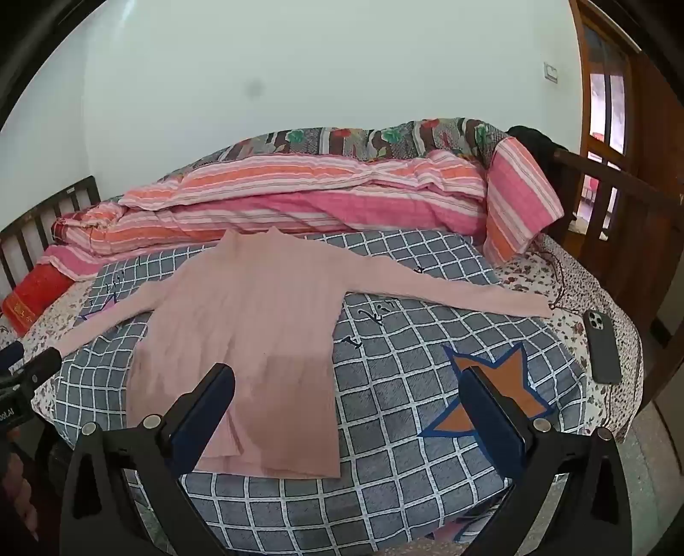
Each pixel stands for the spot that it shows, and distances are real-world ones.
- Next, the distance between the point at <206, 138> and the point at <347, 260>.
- 28.9 inches
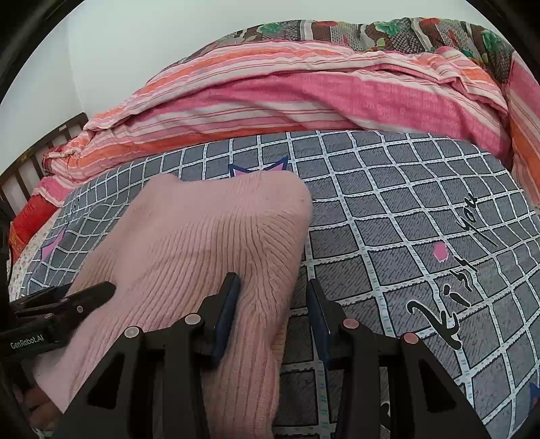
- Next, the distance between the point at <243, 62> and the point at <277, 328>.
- 14.9 inches
